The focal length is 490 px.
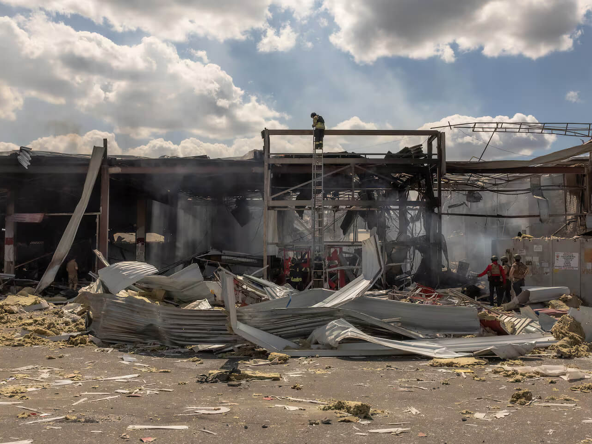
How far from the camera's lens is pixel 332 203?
17.3 metres

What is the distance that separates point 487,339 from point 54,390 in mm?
6360

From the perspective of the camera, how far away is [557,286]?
13.3m

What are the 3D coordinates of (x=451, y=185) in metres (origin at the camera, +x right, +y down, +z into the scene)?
(6.77, -1.57, 21.28)

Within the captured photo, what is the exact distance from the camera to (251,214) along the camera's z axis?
92.3 ft

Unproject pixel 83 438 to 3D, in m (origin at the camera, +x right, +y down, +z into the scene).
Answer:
(-1.76, 1.80, 4.14)

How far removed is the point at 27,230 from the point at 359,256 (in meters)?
15.4

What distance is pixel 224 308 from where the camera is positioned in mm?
9439

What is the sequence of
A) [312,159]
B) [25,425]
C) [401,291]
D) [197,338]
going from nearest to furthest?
[25,425], [197,338], [401,291], [312,159]

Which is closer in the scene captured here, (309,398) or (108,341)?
(309,398)

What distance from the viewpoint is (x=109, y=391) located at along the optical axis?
5768mm

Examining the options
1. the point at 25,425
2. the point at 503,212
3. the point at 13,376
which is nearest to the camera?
the point at 25,425

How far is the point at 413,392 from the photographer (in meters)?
5.74

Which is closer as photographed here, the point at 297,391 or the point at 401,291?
the point at 297,391

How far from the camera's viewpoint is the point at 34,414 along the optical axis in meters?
4.81

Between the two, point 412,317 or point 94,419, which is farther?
point 412,317

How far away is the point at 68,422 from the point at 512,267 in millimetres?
11954

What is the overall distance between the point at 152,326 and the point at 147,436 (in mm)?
4559

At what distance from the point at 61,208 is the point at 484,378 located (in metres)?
21.7

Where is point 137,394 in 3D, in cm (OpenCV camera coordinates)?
(-180, 196, 565)

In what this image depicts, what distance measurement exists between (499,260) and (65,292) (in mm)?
16284

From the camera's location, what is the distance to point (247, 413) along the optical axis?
488 centimetres

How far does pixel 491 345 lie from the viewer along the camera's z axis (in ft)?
25.3
